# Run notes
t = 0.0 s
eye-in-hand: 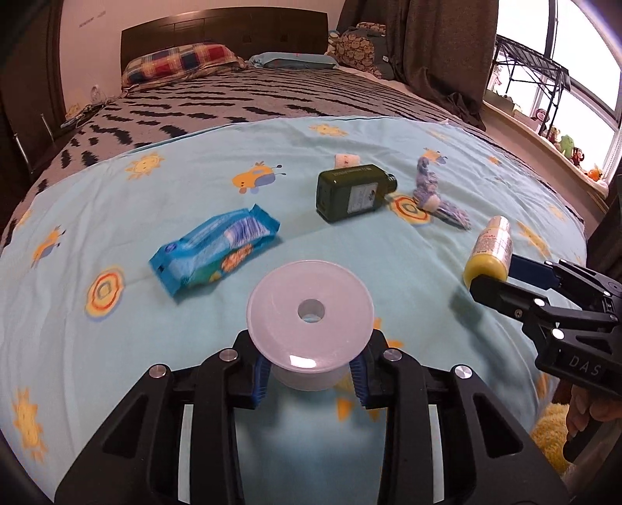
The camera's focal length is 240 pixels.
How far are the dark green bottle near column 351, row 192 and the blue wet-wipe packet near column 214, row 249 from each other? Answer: ~11.8 cm
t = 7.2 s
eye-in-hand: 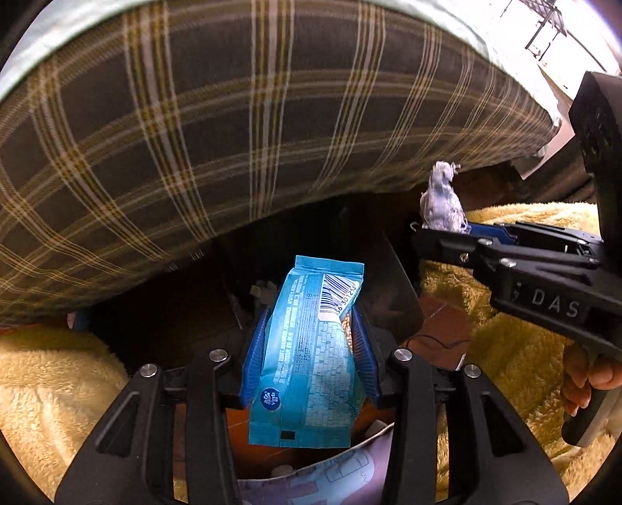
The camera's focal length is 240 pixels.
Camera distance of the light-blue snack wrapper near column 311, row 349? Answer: ~8.6 cm
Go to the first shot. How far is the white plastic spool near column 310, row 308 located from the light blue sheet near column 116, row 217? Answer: ~24.0 cm
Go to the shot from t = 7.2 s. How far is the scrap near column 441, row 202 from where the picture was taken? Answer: ~11.1 cm
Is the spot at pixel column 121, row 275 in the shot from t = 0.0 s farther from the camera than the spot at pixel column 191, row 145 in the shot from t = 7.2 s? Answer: Yes
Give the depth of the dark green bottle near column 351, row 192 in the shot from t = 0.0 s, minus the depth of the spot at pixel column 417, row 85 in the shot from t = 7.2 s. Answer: 11.0 cm
